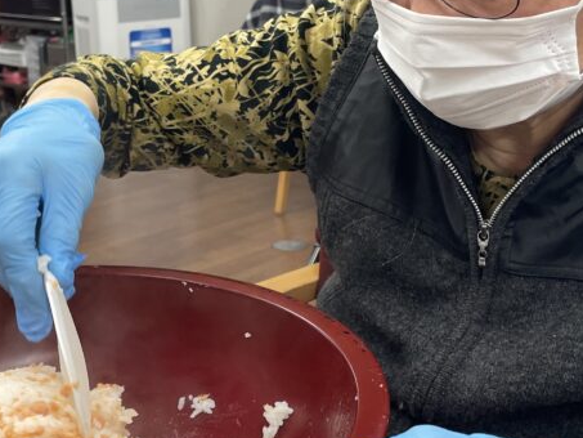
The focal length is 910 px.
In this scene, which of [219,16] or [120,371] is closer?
[120,371]

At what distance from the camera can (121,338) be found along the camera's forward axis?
897 mm

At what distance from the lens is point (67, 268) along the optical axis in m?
0.83

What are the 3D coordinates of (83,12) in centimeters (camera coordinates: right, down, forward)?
(-112, -111, 480)

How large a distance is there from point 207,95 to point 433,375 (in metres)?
0.48

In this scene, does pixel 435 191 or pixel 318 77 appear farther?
pixel 318 77

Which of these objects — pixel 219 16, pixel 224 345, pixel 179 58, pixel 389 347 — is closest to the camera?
pixel 224 345

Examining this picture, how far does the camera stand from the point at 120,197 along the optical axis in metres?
4.11

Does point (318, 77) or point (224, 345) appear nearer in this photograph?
point (224, 345)

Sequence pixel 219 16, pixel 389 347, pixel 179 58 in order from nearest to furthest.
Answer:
pixel 389 347 < pixel 179 58 < pixel 219 16

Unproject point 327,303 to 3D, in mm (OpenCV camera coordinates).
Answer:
(44, 103, 1118)

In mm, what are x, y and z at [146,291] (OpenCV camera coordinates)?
(-141, 70, 881)

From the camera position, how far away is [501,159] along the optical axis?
0.98m

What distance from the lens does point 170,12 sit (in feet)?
16.5

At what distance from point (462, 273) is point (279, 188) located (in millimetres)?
2864

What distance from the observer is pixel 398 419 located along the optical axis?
0.99 meters

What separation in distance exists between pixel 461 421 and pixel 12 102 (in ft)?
17.7

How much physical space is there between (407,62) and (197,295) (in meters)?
0.32

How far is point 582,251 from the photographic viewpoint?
0.90 metres

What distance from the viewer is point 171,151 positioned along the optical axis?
48.7 inches

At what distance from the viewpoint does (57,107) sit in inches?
41.5

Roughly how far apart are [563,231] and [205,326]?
0.36m

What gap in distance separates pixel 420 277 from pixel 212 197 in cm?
317
